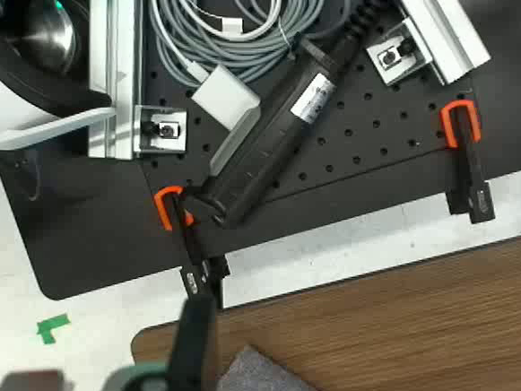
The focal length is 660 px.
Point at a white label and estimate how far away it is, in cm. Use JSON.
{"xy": [316, 94], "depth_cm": 55.7}
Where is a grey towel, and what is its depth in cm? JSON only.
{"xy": [261, 388], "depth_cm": 62.6}
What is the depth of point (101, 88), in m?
0.58
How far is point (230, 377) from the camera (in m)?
0.63
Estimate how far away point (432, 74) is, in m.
0.58
